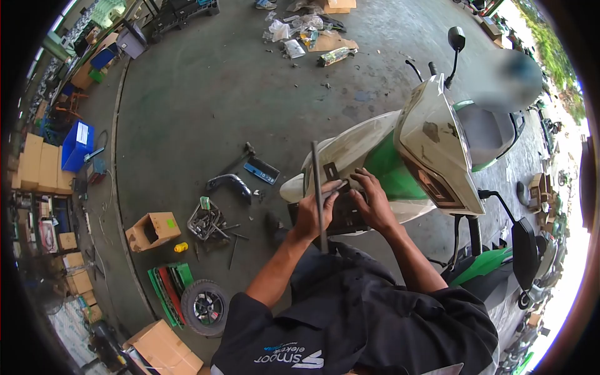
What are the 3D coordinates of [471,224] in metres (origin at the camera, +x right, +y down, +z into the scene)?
(0.451, 0.103, 0.351)

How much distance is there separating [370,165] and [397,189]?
11.4cm

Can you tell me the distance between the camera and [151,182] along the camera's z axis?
4.551 feet

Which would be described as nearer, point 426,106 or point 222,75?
point 426,106

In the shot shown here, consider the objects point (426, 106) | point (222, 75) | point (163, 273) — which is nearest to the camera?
point (426, 106)

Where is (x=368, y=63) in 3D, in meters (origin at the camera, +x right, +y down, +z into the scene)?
(0.673, -1.222, 1.556)

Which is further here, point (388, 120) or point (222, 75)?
point (222, 75)

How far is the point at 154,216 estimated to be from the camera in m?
1.106

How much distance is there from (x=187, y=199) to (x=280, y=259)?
1.323m

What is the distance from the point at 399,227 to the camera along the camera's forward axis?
1.221 feet

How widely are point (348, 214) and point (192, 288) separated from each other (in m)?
1.168

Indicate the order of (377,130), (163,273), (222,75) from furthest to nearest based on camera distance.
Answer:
(222,75), (163,273), (377,130)

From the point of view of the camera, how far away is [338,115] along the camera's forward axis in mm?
1481

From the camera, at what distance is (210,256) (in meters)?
1.347

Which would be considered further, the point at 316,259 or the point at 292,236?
the point at 316,259

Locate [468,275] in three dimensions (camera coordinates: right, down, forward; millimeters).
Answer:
(1122, 603, 812)

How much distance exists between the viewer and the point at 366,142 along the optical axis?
23.12 inches

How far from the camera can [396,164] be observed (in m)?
0.523

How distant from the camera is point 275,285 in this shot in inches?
15.17

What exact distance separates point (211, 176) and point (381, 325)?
1.491 metres

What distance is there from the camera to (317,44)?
1567 millimetres

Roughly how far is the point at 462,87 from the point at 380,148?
265.7cm

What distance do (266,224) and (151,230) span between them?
3.026 ft
